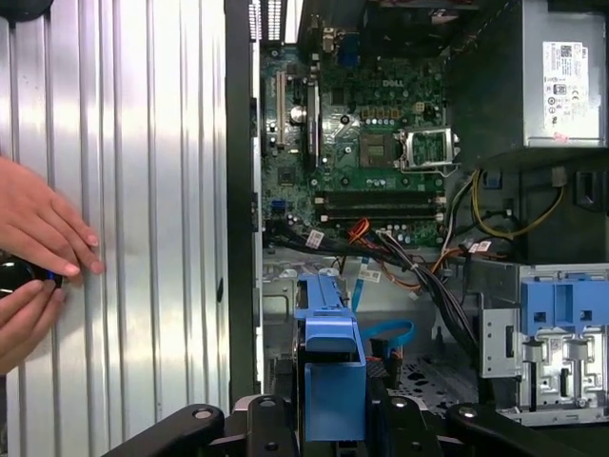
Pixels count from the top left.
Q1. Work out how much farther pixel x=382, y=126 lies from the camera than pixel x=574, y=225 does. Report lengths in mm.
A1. 68mm

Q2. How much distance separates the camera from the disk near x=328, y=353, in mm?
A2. 132mm

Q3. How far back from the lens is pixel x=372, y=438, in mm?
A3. 117mm

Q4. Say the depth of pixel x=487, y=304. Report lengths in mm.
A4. 377mm

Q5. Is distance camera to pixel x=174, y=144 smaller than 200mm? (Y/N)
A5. N

